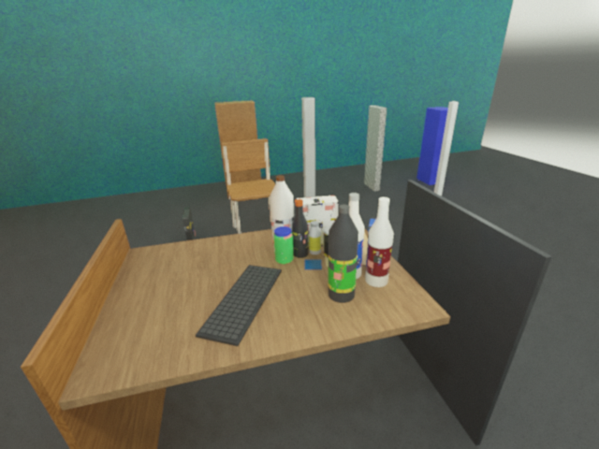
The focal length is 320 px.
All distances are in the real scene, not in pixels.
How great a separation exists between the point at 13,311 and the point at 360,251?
97.31 inches

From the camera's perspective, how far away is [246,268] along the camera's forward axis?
1154 millimetres

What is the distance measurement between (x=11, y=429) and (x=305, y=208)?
1.676 m

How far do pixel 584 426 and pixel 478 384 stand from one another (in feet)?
1.961

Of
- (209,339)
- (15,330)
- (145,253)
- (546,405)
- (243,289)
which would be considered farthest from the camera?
(15,330)

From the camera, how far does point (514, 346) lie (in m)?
1.062

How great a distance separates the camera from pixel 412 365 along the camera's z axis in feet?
5.508

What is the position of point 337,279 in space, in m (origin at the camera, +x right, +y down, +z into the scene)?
(0.115, 0.166, 0.957)

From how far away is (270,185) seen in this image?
2943 millimetres

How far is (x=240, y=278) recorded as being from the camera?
3.621 ft

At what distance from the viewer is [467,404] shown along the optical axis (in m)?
1.333

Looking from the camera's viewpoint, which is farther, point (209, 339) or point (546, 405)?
point (546, 405)

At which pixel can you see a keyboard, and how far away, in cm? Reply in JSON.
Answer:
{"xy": [240, 306], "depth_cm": 96.8}

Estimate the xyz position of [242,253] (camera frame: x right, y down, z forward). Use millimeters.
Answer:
(-229, 119, 1276)

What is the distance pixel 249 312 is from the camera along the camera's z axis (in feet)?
3.087

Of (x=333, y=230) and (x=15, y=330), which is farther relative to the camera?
(x=15, y=330)

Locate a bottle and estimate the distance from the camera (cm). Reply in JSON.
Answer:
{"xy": [314, 238], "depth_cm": 122.4}

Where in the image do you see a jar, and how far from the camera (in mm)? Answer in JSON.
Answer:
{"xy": [283, 244], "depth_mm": 1156}

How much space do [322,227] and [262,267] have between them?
29.5 centimetres

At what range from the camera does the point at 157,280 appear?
1.132m
